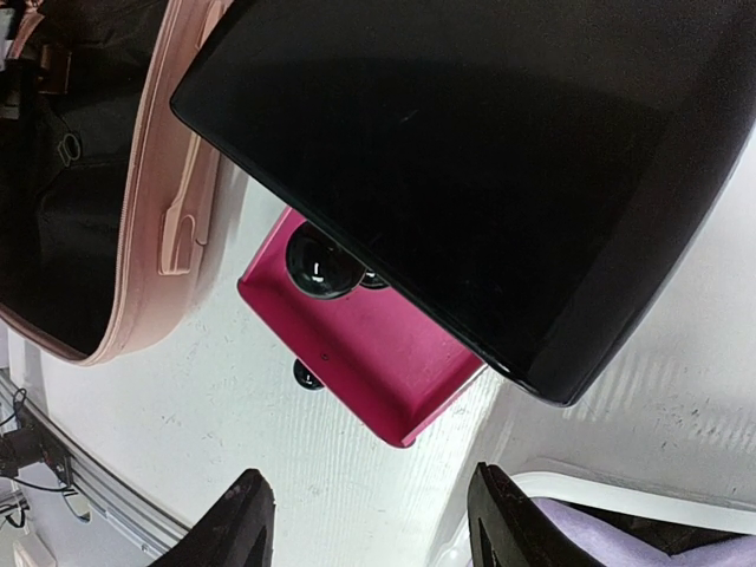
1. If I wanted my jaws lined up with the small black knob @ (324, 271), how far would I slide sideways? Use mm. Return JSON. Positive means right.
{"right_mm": -16}
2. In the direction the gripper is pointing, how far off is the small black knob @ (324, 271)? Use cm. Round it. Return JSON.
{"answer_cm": 6}
